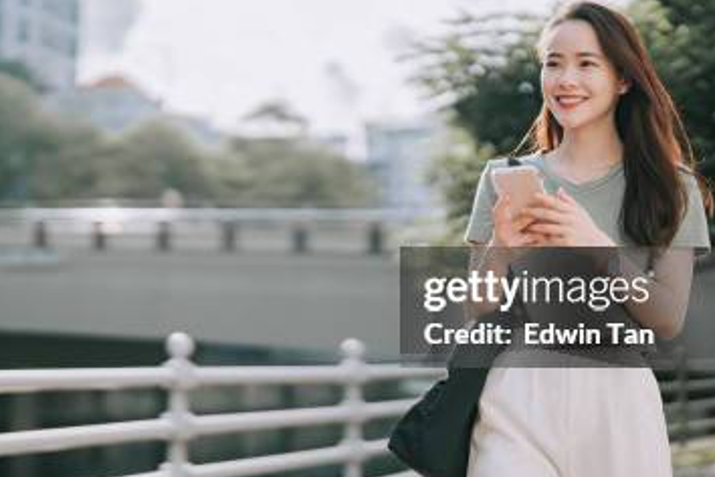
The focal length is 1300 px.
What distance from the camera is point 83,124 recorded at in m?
59.7

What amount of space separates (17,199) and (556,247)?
58279mm

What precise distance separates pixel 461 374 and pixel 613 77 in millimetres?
791

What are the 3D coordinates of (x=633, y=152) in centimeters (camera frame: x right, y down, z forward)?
(64, -20, 307)

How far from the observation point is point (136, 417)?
112 ft

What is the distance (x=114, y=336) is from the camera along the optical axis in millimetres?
28508

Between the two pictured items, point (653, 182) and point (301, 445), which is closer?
point (653, 182)

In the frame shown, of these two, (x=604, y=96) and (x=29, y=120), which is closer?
(x=604, y=96)

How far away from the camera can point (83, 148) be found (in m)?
58.3

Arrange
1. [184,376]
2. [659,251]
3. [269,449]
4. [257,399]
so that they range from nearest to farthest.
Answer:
[659,251] < [184,376] < [269,449] < [257,399]

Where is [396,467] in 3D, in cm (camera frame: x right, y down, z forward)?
(60, 352, 2034)

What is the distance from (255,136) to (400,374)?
208ft

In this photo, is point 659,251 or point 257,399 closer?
point 659,251

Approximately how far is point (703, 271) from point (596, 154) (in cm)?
1169

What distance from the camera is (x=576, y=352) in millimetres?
2888

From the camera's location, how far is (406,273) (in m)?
5.35

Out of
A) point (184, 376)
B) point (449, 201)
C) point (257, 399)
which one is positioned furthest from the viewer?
point (257, 399)

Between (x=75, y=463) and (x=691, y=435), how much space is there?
45.4 feet

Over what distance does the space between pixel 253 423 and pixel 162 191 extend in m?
54.5

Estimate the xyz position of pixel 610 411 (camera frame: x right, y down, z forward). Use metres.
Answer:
(0.54, 0.37, 2.85)

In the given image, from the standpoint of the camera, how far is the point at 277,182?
66383 millimetres

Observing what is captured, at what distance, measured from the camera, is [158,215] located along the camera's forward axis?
34628 millimetres

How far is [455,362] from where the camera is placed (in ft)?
9.69
